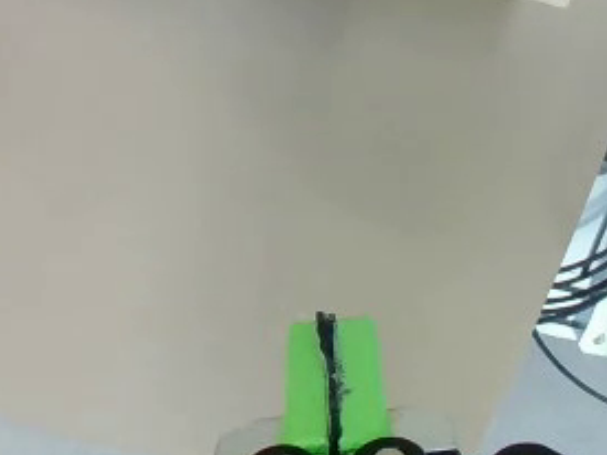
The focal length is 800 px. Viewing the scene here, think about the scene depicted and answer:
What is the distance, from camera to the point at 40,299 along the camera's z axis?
46.7 centimetres

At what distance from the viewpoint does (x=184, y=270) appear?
0.455 metres

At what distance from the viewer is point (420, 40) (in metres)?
0.396

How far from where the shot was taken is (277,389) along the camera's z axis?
0.490 metres

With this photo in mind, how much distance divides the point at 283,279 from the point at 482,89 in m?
0.154

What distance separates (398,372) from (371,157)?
0.140 meters

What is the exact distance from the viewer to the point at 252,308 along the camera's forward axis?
0.464 meters

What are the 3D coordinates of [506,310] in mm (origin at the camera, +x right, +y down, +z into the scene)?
(120, 50, 463)

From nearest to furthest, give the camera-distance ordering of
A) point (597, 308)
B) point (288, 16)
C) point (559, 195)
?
point (288, 16)
point (559, 195)
point (597, 308)

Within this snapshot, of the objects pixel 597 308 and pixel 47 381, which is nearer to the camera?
pixel 47 381

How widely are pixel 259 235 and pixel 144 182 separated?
70 mm

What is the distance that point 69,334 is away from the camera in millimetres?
478

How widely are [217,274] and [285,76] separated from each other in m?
0.123

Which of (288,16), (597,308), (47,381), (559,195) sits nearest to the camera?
(288,16)

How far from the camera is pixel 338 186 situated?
0.430 m

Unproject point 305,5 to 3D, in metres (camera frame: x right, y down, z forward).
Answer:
(0.002, -0.110, 0.389)

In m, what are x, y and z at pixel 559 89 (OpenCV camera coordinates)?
(0.137, -0.071, 0.405)

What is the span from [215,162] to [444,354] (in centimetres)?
18.1

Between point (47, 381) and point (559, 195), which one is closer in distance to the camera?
point (559, 195)

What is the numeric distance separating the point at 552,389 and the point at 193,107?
36.10 inches

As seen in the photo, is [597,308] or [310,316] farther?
[597,308]

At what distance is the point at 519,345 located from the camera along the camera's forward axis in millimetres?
473

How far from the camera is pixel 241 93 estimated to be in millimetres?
409
